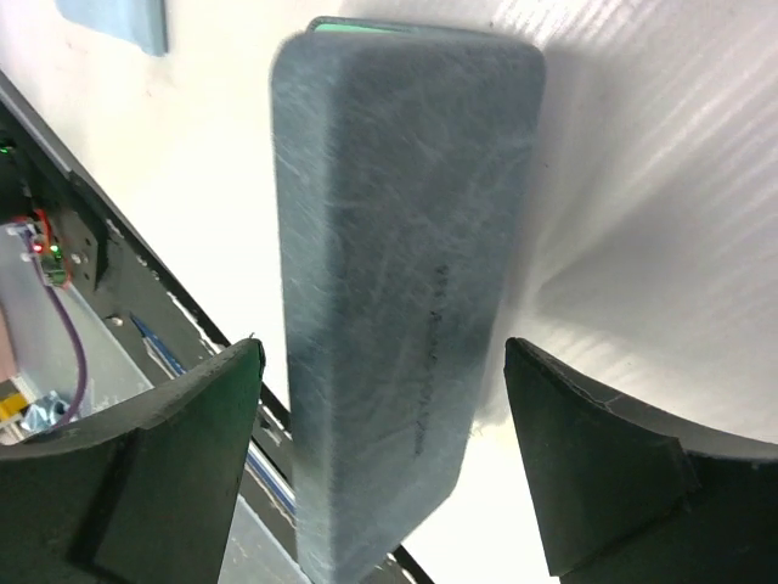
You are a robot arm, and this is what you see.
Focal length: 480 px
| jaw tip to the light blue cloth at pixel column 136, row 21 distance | 19.4 centimeters |
